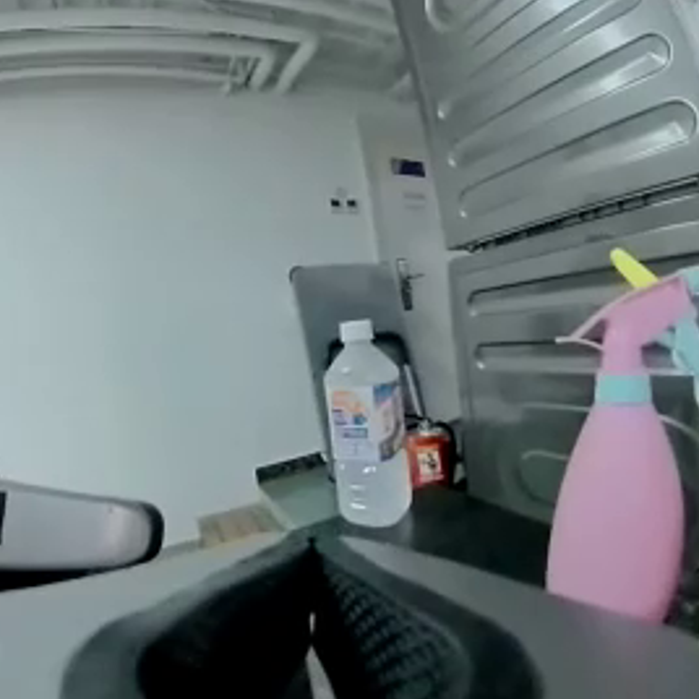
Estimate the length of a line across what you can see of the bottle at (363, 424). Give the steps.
True size: about 7.3 cm
Opposite edges: (326, 428), (402, 421)
Size in pixels = sqrt((402 - 326)^2 + (428 - 421)^2) = 76 px
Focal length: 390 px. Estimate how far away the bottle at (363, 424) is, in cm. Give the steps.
Distance from the camera = focal length * true size / size in pixels = 390 * 7.3 / 76 = 37.5 cm
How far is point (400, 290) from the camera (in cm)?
244.2
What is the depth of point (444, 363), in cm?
257.1
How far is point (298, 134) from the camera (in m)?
2.22
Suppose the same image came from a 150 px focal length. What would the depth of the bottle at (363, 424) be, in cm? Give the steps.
Distance from the camera = focal length * true size / size in pixels = 150 * 7.3 / 76 = 14.4 cm
